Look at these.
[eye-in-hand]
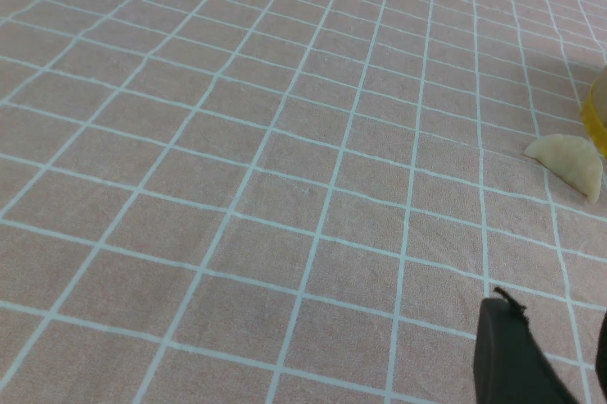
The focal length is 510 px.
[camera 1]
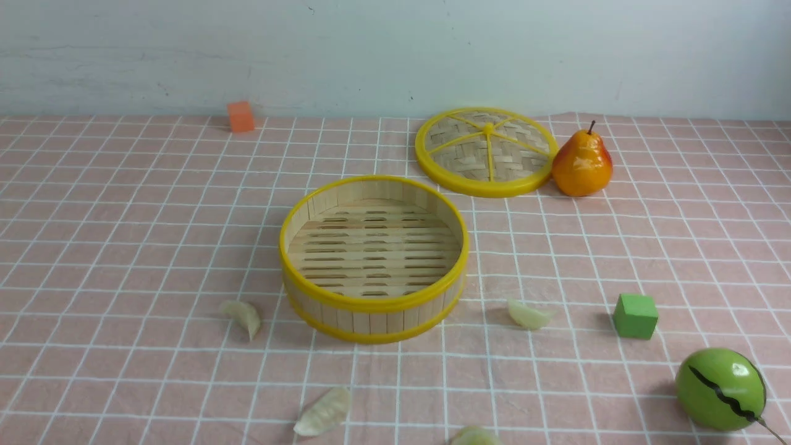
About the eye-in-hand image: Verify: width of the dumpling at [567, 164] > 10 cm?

No

